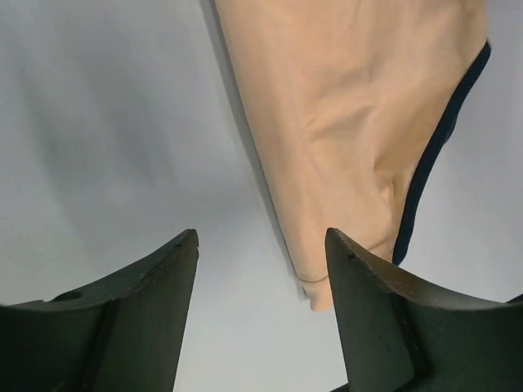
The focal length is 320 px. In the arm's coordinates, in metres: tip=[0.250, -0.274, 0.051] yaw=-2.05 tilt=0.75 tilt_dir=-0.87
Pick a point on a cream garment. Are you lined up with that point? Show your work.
Cream garment: pixel (347, 82)
Spot straight below the gripper: (236, 211)
Gap right in the image ≈ 0.072 m
Gap up in the image ≈ 0.076 m
Image right, in the arm's axes = (cos(yaw), sin(yaw)) = (cos(-2.05), sin(-2.05)) = (-0.461, -0.887)
Image up, in the arm's axes = (-sin(yaw), cos(yaw)) = (0.887, -0.461)
Move = gap right * image right + gap up * image up = 0.072 * (-0.461, -0.887) + 0.076 * (0.887, -0.461) = (0.034, -0.099) m
Goal = tip + move = (0.250, -0.274) + (0.034, -0.099) = (0.284, -0.373) m
Distance to move = sqrt(0.034^2 + (-0.099)^2) = 0.105 m
Lined up (within 0.02 m)? 0.105 >= 0.02, so no
